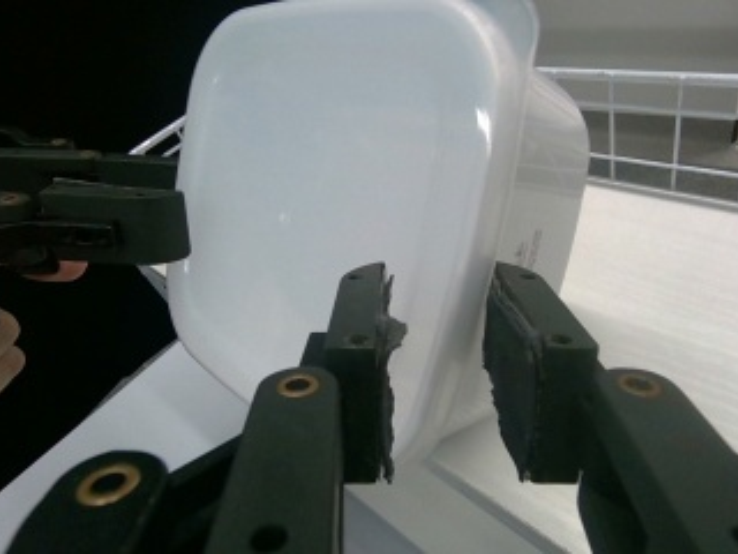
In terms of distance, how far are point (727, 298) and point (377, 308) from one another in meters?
0.14

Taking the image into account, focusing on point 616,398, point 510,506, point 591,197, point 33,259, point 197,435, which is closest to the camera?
point 616,398

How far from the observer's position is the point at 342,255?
5.77 inches

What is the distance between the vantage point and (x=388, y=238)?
0.13 m

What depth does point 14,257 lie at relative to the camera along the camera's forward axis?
16.6cm

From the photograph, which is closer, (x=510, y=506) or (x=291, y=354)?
(x=510, y=506)

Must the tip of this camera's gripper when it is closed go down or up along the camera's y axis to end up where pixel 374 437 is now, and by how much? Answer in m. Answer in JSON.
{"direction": "down", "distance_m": 0.018}

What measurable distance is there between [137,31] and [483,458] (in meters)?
1.15

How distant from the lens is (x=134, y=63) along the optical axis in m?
1.04

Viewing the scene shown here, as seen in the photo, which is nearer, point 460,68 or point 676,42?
point 460,68

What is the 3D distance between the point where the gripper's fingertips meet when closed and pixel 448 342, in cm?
0.9

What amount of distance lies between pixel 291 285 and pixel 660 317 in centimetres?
12.6

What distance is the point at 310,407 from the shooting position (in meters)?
0.07

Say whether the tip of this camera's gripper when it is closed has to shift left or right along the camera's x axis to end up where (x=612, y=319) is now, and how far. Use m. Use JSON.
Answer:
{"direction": "right", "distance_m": 0.071}

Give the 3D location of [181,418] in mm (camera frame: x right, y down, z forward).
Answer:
(-179, 136, 488)

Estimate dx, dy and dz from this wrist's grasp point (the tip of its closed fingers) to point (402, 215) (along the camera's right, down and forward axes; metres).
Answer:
(-0.007, -0.021, 0.009)

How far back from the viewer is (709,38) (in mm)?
1302

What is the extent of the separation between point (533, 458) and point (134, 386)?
55.0 centimetres

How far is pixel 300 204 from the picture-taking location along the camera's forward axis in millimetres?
159

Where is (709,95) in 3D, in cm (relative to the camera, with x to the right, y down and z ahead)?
(100.4, -53.5, 141.6)

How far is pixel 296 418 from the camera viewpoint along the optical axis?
0.205 ft

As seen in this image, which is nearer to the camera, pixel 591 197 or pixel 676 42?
pixel 591 197

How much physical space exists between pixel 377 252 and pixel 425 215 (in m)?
0.02

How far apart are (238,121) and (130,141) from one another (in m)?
1.07

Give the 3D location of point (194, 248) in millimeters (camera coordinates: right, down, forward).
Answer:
(-65, -11, 193)

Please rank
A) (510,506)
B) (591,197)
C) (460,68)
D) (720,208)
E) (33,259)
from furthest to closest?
(591,197)
(720,208)
(33,259)
(510,506)
(460,68)

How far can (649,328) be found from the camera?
0.16 metres
